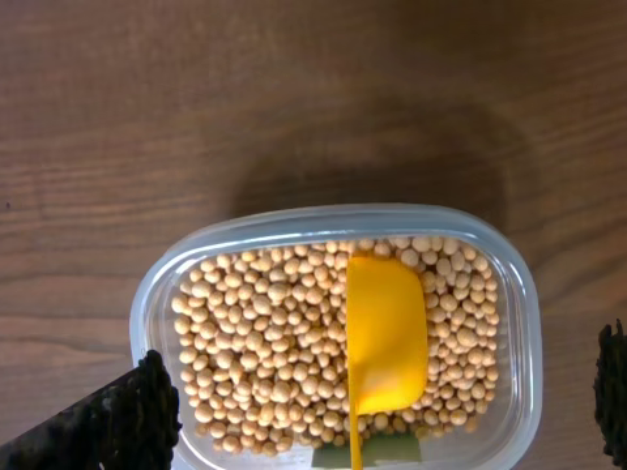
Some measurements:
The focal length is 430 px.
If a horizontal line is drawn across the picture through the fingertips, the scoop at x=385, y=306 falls above it.
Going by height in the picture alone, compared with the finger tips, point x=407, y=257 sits higher.
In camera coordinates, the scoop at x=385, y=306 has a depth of 17 cm.
